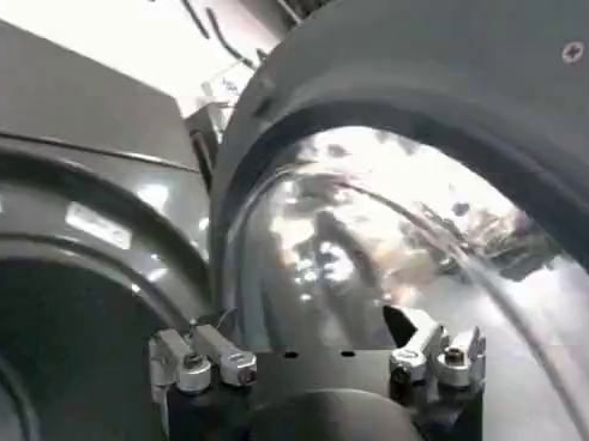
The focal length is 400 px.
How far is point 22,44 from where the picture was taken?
42.8 cm

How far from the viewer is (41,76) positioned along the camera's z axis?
436 mm

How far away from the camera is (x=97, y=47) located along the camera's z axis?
1.96 m

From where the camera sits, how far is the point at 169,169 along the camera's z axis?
1.852 ft

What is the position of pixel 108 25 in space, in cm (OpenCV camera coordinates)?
(-91.8, -96.2, 195.6)

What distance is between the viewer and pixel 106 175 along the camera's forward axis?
0.46 m

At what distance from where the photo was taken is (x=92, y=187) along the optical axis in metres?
0.45

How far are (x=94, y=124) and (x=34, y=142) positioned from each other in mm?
86

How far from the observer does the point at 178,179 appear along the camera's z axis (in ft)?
1.87

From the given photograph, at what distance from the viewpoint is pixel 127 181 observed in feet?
1.59

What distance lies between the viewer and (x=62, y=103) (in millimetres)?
448

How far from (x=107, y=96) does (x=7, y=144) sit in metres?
0.17

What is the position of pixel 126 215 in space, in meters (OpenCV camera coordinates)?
(-0.203, -0.006, 0.479)

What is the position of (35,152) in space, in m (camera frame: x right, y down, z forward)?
(-0.261, -0.068, 0.397)
